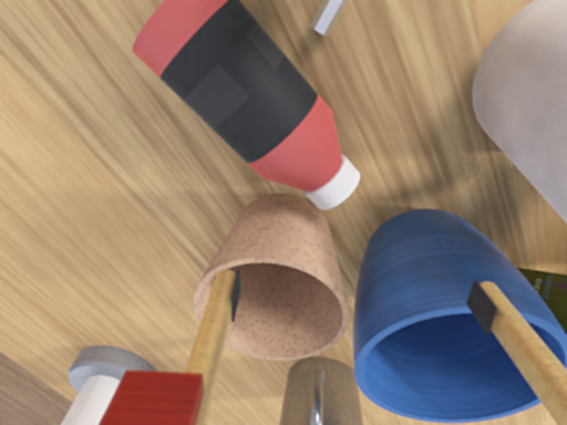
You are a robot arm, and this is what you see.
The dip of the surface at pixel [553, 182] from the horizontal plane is 90 deg.
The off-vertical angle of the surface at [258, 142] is 81 deg.
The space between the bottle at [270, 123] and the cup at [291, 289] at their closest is 1.2 cm.
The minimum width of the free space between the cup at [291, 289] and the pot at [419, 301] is 0.5 cm.
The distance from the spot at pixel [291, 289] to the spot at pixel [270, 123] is 13.4 cm.
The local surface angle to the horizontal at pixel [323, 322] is 83 deg.
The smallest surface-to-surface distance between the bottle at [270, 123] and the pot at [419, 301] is 4.3 cm.
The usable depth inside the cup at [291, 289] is 7.0 cm.
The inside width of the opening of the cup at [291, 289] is 7.9 cm.
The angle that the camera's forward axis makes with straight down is 36 deg.
